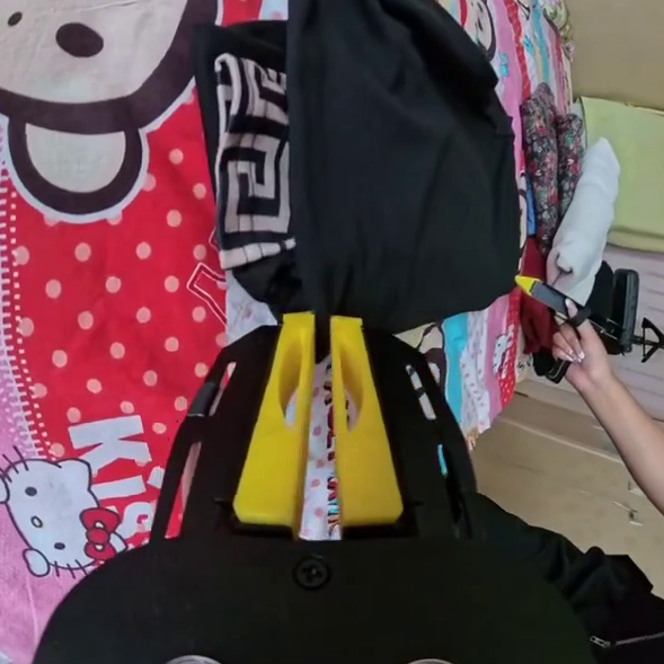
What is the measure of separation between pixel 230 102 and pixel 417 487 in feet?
0.606

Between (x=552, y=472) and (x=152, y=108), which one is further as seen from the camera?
(x=552, y=472)

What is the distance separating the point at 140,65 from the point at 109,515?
0.264 meters

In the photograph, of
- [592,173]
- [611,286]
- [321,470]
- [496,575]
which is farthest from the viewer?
[611,286]

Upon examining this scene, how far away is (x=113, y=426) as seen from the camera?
15.2cm

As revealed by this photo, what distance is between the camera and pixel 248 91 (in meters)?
0.132

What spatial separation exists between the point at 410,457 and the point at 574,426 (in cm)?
250.1

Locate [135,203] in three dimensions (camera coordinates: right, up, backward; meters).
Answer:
(-0.100, 0.065, -0.136)

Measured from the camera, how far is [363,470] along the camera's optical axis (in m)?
0.071

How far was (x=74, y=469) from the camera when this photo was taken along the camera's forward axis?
13.8cm

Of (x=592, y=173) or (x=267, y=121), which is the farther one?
(x=592, y=173)

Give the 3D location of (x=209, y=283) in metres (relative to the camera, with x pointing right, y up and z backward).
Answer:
(-0.070, 0.028, -0.174)

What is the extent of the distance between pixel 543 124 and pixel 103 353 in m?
0.781

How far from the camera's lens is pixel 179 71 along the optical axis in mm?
128

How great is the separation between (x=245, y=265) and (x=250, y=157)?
59mm

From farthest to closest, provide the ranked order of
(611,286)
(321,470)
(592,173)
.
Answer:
(611,286), (592,173), (321,470)

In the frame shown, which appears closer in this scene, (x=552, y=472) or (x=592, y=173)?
(x=592, y=173)

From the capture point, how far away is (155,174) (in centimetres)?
13.8

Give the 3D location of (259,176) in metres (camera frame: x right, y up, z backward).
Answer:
(-0.040, 0.085, -0.160)

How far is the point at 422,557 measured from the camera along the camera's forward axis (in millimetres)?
49

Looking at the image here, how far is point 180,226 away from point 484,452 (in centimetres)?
194.0

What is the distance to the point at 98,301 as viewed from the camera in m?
0.138

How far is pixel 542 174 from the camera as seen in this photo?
53.2 centimetres
